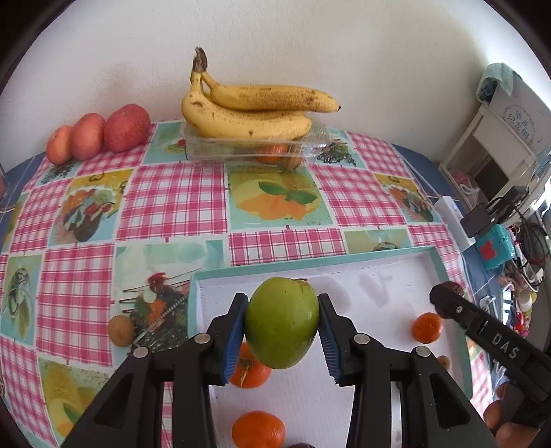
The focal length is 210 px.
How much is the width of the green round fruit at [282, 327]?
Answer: 0.036 m.
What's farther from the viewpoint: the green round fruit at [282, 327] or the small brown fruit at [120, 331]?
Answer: The small brown fruit.
